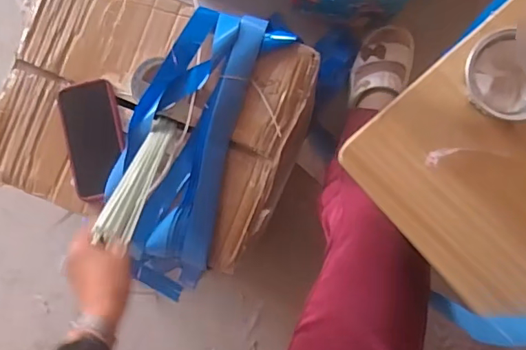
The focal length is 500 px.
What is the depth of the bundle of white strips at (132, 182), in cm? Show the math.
Opposite edges: (171, 120), (105, 244)
Physical span ≈ 17.0 cm
Span in the image = √((171 − 105)² + (244 − 120)²) = 140 px
Distance = focal length × physical span ÷ span in the image = 500 × 17.0 ÷ 140 = 60.7 cm
